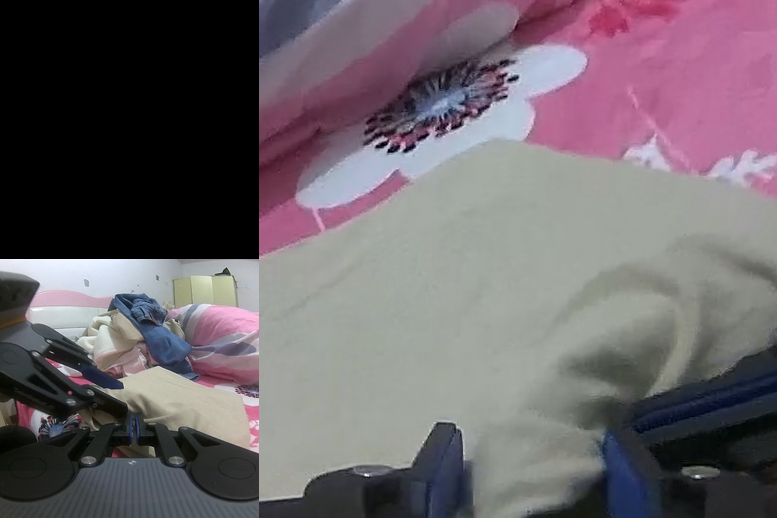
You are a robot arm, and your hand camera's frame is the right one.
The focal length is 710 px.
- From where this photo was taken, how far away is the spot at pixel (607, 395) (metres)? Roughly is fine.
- 0.17 metres
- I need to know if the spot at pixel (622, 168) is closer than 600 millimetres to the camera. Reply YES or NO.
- YES
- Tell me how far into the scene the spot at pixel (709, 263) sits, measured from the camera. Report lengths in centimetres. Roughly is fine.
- 20 centimetres
